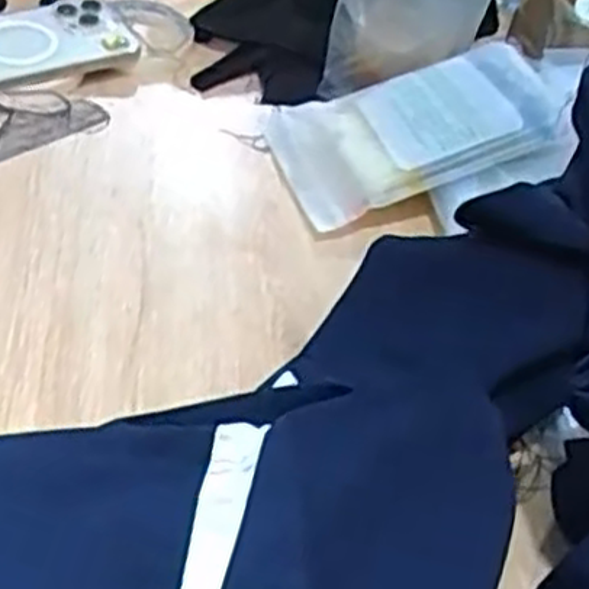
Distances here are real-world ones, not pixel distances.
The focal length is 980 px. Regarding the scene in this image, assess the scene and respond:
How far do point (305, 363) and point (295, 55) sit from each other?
324 mm

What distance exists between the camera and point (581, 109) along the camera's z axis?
48.6 cm

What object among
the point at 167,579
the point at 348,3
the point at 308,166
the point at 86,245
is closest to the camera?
the point at 167,579

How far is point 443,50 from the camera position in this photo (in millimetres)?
648

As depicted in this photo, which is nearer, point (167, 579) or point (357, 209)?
point (167, 579)

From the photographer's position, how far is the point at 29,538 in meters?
0.398

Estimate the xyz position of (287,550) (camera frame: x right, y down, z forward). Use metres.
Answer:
(-0.003, 0.104, 0.407)

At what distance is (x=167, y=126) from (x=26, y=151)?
9.1 centimetres

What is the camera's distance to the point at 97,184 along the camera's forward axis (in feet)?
1.875

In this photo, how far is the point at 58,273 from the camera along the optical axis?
523mm

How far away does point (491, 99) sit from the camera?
0.594 metres

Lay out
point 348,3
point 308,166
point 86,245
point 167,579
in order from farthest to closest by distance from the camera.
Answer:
1. point 348,3
2. point 308,166
3. point 86,245
4. point 167,579

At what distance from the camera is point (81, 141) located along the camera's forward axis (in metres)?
0.597

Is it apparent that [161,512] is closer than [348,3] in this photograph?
Yes

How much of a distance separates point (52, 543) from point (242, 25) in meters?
0.470

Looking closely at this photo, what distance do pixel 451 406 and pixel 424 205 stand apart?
0.184m

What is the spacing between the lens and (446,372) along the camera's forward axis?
44.9 cm

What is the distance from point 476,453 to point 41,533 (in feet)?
0.589

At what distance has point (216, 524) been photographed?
428 mm

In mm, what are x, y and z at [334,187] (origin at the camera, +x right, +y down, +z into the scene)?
(24, -63, 577)

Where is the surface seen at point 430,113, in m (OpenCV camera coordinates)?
(0.082, -0.110, 0.589)

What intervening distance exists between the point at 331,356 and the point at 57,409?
0.436ft

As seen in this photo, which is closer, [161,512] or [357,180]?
[161,512]
